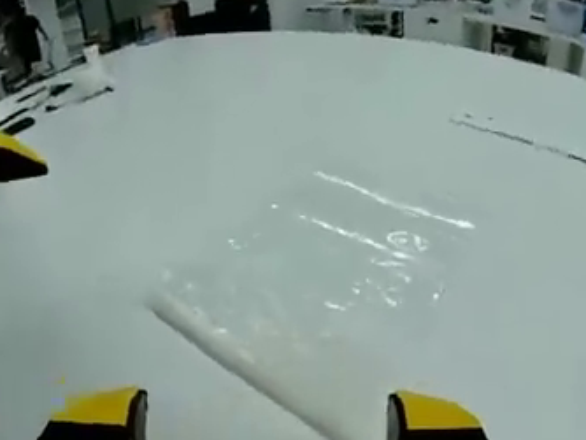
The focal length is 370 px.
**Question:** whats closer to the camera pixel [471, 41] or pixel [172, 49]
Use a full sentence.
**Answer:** Pixel [471, 41] and pixel [172, 49] differ in depth, and the closer of them is pixel [172, 49].

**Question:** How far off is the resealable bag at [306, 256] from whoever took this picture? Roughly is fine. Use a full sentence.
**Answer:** The resealable bag at [306, 256] is at a depth of 28cm.

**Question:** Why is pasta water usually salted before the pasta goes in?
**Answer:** To season the pasta as it cooks.

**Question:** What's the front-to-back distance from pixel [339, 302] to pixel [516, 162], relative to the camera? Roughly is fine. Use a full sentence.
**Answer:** Pixel [516, 162] is more remote from the camera than pixel [339, 302] by 13cm.

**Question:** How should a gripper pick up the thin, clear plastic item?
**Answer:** Pinch an edge gently and lift slowly.

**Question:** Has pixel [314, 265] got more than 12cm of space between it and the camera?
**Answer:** Yes.

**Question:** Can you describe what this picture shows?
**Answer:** A wide-angle view from a gripper with black and yellow parts looks across a pale tabletop, with a cluttered room in the background.

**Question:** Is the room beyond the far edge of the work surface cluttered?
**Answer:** Yes, it is.

